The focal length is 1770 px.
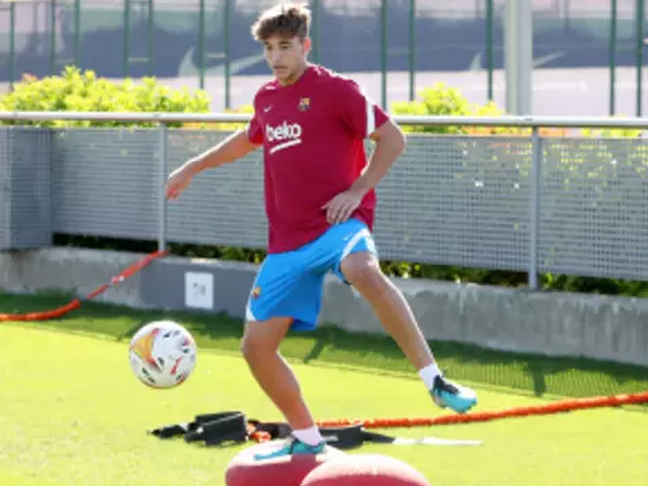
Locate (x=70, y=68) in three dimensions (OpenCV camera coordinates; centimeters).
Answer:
(-268, -184, 1864)

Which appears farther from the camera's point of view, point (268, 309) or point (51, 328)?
point (51, 328)

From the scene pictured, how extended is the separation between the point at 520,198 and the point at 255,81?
22229 mm

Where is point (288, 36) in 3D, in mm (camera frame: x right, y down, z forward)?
(-151, -882, 7562)

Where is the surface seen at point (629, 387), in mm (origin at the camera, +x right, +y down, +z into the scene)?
(1841, 868, 10731)

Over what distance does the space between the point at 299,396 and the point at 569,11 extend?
23.0 m

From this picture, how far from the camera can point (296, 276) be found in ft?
25.0

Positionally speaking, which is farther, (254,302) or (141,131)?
(141,131)

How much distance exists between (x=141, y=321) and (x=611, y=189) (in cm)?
416

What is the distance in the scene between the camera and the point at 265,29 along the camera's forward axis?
298 inches

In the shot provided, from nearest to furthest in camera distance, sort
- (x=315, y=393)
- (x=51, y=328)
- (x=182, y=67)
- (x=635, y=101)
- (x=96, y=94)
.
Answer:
(x=315, y=393)
(x=51, y=328)
(x=96, y=94)
(x=635, y=101)
(x=182, y=67)

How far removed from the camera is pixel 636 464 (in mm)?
8470

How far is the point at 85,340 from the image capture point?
13.3 m

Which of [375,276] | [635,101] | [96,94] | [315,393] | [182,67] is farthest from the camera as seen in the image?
[182,67]

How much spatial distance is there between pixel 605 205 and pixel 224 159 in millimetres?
4283

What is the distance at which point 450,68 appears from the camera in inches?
1234

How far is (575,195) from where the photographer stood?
12094 millimetres

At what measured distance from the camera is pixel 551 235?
1224cm

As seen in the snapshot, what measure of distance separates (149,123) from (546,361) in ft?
17.6

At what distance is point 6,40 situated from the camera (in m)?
39.2

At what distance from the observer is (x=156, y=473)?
821cm

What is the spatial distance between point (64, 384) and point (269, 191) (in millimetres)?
3643

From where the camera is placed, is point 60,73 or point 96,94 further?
point 60,73
